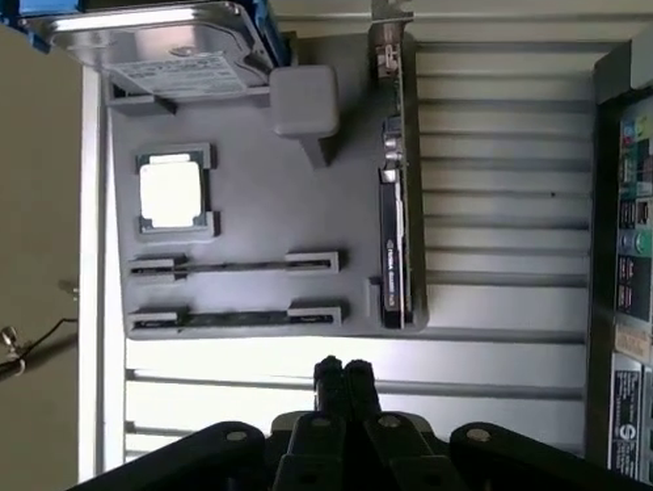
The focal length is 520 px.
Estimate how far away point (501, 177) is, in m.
0.352
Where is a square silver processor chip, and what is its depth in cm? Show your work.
Location: (171, 179)
Edge pixels: (169, 155), (172, 227)
Span in the image = sqrt((172 - 169)**2 + (227 - 155)**2) = 72 px
Actual span ~ 4.9 cm
Distance from the camera = focal length * actual span / span in the image = 520 * 4.9 / 72 = 35.4 cm
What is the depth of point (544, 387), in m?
0.351
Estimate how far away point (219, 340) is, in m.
0.371
